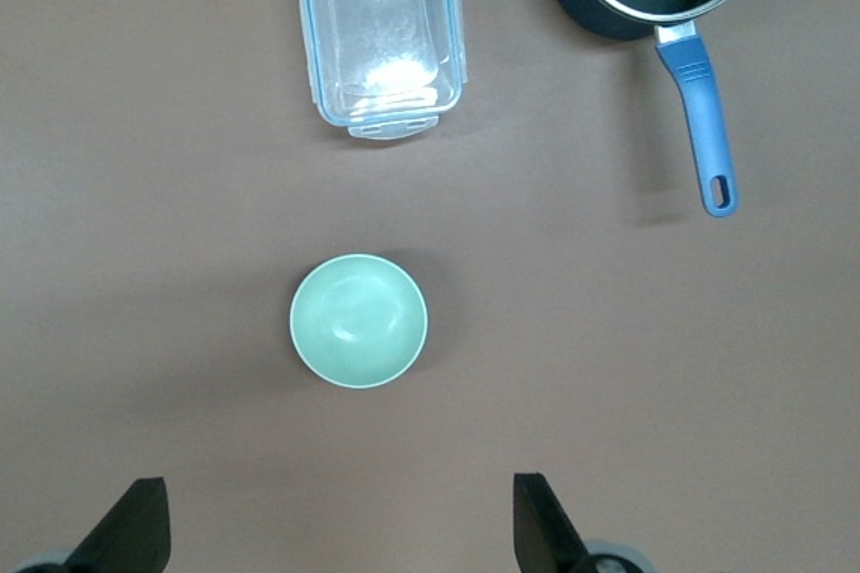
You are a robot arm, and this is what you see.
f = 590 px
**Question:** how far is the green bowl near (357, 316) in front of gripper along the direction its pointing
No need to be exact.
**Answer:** 45 cm

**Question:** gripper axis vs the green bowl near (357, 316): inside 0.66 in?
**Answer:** nope

